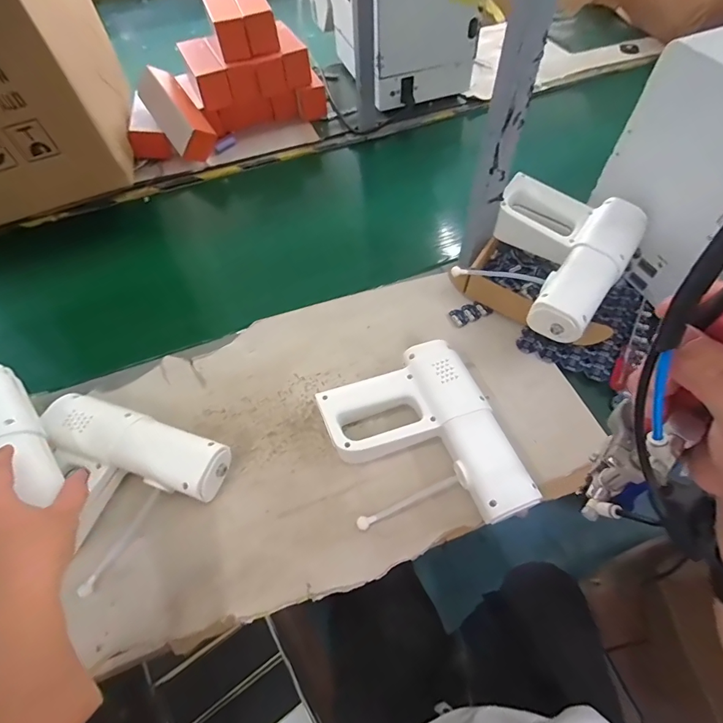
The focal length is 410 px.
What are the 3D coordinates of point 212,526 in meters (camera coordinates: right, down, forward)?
(-0.168, 0.186, 0.469)

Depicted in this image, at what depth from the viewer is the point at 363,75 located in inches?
30.24

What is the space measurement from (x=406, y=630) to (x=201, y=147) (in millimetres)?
889

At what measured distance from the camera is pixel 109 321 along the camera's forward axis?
2.532 ft

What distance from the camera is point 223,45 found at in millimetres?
770

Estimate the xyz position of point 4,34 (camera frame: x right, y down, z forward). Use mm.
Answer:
(-468, -430, 538)

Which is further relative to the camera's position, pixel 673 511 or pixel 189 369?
pixel 189 369

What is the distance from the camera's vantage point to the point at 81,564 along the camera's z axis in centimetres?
44.8

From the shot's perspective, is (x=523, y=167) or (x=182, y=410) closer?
(x=182, y=410)

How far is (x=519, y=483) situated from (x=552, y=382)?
16.1cm

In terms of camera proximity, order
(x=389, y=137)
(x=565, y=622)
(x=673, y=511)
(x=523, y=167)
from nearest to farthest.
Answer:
(x=673, y=511), (x=565, y=622), (x=389, y=137), (x=523, y=167)

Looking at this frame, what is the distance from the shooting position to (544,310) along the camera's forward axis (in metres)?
0.47

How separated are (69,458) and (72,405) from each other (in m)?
0.06

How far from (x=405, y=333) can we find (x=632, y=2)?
1.13m

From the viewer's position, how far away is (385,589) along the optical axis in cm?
59.2

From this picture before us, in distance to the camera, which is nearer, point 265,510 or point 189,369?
point 265,510

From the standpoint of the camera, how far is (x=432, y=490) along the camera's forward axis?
1.526 ft

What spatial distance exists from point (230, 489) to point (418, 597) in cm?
34.0

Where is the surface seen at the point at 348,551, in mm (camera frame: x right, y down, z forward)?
(-13, 203, 444)

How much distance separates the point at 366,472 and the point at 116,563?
28.9 cm

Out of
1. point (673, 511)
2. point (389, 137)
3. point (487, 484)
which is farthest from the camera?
point (389, 137)

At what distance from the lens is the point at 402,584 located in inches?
23.89

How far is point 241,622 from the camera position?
415 mm
